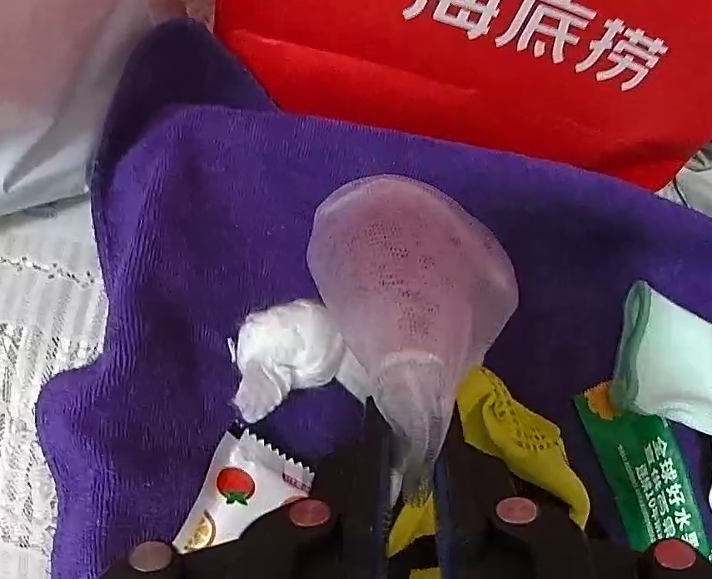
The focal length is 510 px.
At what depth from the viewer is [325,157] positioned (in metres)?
0.18

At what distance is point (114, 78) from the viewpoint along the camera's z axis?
0.518 feet

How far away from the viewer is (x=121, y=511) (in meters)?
0.12

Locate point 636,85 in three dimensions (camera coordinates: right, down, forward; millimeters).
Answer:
(107, -80, 166)

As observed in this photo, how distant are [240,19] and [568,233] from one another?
158 millimetres

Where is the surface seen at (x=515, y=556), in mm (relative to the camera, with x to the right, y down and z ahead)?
(23, 41, 67)

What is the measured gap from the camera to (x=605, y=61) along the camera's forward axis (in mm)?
159

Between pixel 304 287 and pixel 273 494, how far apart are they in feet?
0.23

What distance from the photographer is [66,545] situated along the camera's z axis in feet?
0.36

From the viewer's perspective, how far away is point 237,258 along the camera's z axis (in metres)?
0.17

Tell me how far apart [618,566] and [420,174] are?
0.15 metres

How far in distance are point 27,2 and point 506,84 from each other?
16.7cm

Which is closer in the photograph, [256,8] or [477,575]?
[477,575]

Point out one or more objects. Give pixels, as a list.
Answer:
- sheer sock (408, 287)

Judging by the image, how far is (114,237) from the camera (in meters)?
0.15

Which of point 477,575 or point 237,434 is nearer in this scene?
point 477,575

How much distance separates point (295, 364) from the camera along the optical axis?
6.15 inches

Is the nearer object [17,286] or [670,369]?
[17,286]
